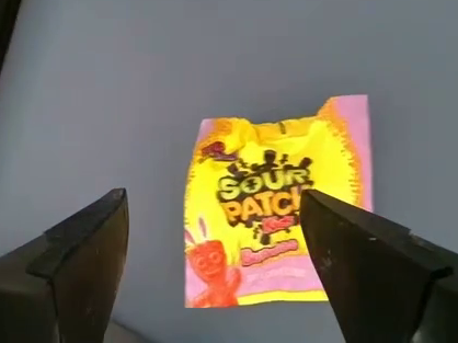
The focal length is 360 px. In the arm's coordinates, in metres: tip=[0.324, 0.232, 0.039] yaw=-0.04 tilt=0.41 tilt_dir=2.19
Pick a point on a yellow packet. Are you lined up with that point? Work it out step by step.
Yellow packet: pixel (260, 161)
Where the gripper would land: (230, 197)
Gap right in the image ≈ 0.010 m
Gap up in the image ≈ 0.014 m
Image right, in the arm's axes = (cos(yaw), sin(yaw)) = (cos(-0.04), sin(-0.04)) = (0.999, -0.040)
Image up, in the arm's axes = (-sin(yaw), cos(yaw)) = (0.040, 0.999)
Move = gap right * image right + gap up * image up = 0.010 * (0.999, -0.040) + 0.014 * (0.040, 0.999) = (0.011, 0.014) m
New position = tip + move = (0.324, 0.232) + (0.011, 0.014) = (0.335, 0.246) m
Distance to move = sqrt(0.011^2 + 0.014^2) = 0.018 m
Lined up (within 0.02 m)? 0.018 < 0.02, so yes
